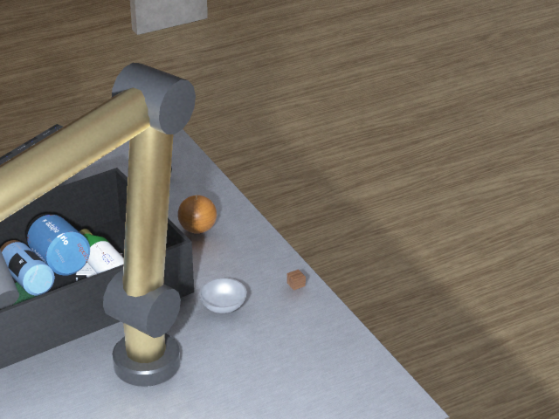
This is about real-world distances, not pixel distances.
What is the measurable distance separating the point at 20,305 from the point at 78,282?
11.1cm

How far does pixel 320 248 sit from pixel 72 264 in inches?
62.79

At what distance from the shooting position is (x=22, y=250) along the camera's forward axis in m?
2.323

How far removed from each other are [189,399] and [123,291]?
0.717 ft

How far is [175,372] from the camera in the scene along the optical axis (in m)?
2.175

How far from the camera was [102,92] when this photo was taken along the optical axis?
4.625 m

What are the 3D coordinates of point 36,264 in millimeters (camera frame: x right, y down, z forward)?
(-442, 99, 2264)

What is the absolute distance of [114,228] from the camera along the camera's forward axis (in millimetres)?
2533

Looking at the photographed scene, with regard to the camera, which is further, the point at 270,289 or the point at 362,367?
the point at 270,289

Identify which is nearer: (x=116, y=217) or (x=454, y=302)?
(x=116, y=217)

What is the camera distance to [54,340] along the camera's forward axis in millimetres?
2228

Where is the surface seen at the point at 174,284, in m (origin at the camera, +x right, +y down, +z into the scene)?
(-0.196, 0.139, 2.326)

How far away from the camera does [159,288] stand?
2.080 meters

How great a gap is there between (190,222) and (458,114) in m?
2.197

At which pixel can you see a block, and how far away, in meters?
(296, 279), 2.358 meters

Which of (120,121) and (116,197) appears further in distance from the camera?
(116,197)

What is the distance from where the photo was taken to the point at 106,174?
97.95 inches

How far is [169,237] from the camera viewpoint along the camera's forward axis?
7.753ft
